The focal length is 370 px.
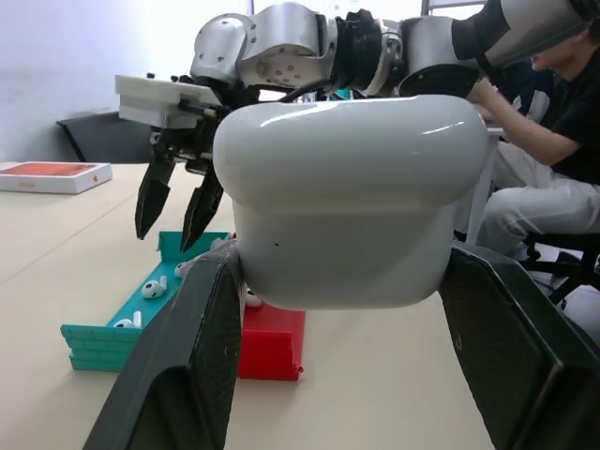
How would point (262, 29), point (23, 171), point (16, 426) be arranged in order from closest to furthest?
point (16, 426) → point (262, 29) → point (23, 171)

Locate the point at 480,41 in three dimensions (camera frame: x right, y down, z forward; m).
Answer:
(0.152, -0.155, 0.301)

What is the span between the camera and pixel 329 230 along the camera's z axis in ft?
0.271

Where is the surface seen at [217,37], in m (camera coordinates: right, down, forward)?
(-0.067, -0.163, 0.313)

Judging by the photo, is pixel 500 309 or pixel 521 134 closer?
pixel 500 309

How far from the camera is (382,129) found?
2.77 inches

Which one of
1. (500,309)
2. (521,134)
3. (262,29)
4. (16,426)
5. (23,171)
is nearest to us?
(500,309)

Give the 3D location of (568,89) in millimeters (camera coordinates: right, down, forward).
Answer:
(713, -365, 951)

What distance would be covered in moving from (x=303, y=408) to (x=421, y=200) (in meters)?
0.182

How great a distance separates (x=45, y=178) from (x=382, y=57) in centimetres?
61.4

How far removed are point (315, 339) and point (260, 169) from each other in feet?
0.731

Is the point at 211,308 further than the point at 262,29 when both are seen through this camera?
No

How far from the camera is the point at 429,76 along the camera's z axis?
1.041 feet

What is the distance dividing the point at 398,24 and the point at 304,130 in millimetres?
318

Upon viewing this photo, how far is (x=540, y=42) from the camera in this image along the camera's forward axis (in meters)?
0.287

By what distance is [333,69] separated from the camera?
12.74 inches

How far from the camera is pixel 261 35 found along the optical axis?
309mm

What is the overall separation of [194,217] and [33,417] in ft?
0.540

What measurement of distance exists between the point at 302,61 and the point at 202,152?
0.375 feet

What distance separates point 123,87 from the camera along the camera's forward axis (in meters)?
0.260

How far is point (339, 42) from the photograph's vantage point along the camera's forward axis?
1.030 feet

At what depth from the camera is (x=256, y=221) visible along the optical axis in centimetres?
8.5

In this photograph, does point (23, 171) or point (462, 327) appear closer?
point (462, 327)
